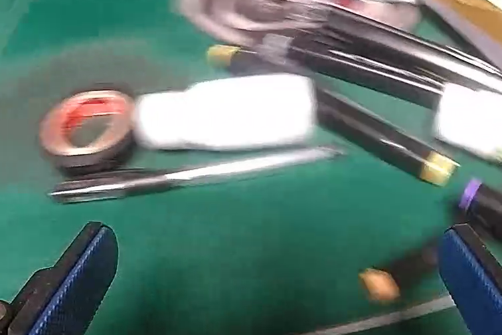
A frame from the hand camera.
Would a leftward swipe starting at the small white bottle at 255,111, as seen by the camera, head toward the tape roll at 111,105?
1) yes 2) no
1
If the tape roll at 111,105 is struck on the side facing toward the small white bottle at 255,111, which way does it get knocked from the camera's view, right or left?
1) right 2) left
2
